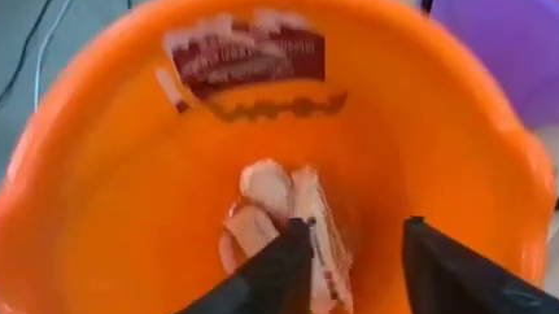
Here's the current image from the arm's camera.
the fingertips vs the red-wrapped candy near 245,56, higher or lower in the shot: lower
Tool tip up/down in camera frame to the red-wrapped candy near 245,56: up
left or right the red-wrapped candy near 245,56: left
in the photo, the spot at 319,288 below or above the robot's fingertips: below
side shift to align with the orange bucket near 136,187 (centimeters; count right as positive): -8.8
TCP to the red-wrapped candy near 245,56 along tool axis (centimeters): 8.1
